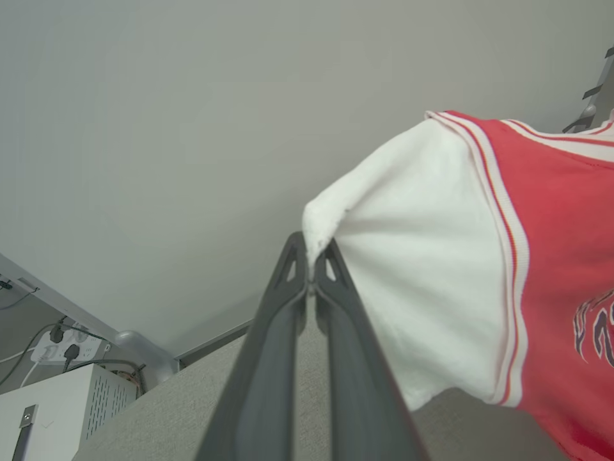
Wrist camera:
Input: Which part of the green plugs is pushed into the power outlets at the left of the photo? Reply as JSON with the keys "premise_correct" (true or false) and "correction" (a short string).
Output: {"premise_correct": false, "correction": "The plugs at the left are black, not green."}
Input: Looking at this photo, what's the depth of the white vented box located at (62,409)?
Output: 58.9 centimetres
Input: How far is the spot at pixel (140,333) from where the picture was taken?
Output: 60.0 centimetres
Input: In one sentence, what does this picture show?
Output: A gripper with dark jaws is pinching a piece of red and white fabric in front of a plain pale wall, with some plugs, cables and a white box off to one side.
